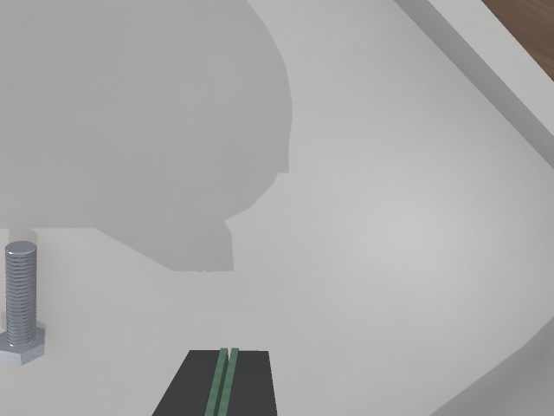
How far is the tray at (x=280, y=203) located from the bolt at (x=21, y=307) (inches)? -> Estimated: 3.2 inches.
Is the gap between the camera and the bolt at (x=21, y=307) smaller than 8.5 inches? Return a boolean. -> True
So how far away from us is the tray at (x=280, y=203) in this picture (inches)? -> Roughly 4.6 inches.
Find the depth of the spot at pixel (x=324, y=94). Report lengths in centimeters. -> 10.8 centimeters.
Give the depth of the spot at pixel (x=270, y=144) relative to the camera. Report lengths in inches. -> I'd say 4.4 inches.
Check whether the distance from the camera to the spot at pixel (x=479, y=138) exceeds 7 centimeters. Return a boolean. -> True
